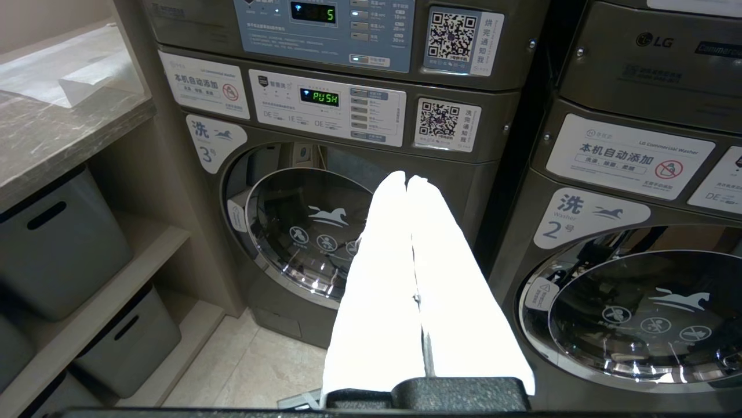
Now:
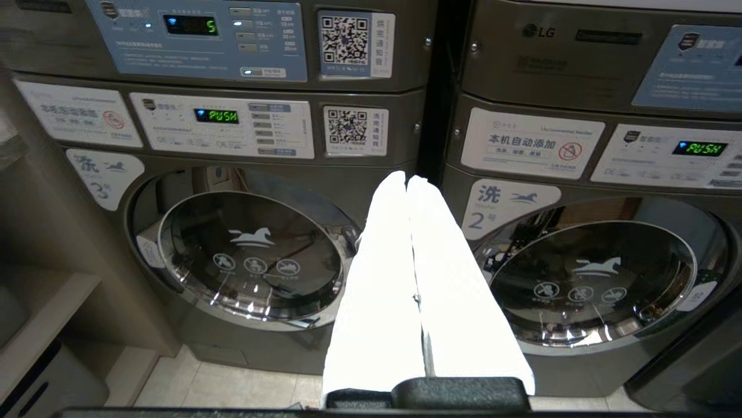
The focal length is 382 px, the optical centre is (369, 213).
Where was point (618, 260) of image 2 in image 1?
[706, 296]
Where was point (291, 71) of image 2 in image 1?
[395, 61]
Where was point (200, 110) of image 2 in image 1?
[306, 90]
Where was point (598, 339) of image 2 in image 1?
[670, 379]
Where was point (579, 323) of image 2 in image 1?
[650, 359]
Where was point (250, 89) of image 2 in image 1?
[354, 75]
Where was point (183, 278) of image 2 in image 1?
[259, 245]
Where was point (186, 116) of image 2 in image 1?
[293, 95]
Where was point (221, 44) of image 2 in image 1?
[336, 32]
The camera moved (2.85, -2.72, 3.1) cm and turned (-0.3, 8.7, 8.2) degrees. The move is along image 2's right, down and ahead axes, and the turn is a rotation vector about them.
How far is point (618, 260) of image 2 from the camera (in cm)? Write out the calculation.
Match in image 1: (706, 296)
Lens distortion: small
Corrected for the turn = (706, 296) rotated by (0.3, -8.7, -8.2) degrees = (621, 245)
Parallax in y = 245 - 260 = -15 px
Pixels from centre = 245 - 213 = 32 px
Depth = (focal length * move down - pixels from centre * move ahead) / parallax = (382 * (-2.72) - 32 * 3.1) / (-15) = (-1039.04 - 99.2) / (-15) = -1138.24 / (-15) = 75.9 cm
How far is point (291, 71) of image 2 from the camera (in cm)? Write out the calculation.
Match in image 1: (395, 61)
Lens distortion: small
Corrected for the turn = (395, 61) rotated by (0.3, -8.7, -8.2) degrees = (315, 60)
Parallax in x = 315 - 291 = 24 px
Pixels from centre = 315 - 369 = -54 px
Depth = (focal length * move right - pixels from centre * move ahead) / parallax = (382 * 2.85 - (-54) * 3.1) / 24 = (1088.7 - (-167.4)) / 24 = 1256.1 / 24 = 52.3 cm
